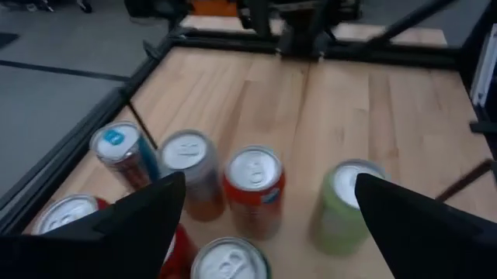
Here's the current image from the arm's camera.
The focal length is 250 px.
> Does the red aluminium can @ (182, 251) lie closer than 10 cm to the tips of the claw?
No.
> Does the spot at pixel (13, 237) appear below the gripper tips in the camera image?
Yes.
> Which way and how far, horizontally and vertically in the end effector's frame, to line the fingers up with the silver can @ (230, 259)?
Left 2.6 cm / down 9.7 cm.
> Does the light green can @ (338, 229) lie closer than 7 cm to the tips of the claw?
No.
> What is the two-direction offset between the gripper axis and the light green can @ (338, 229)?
Right 8.0 cm / down 11.7 cm.
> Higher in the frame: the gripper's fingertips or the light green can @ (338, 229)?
The gripper's fingertips.
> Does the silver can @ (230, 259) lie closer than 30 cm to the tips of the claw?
Yes.
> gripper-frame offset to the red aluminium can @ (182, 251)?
Left 7.2 cm / down 11.5 cm / forward 8.3 cm.
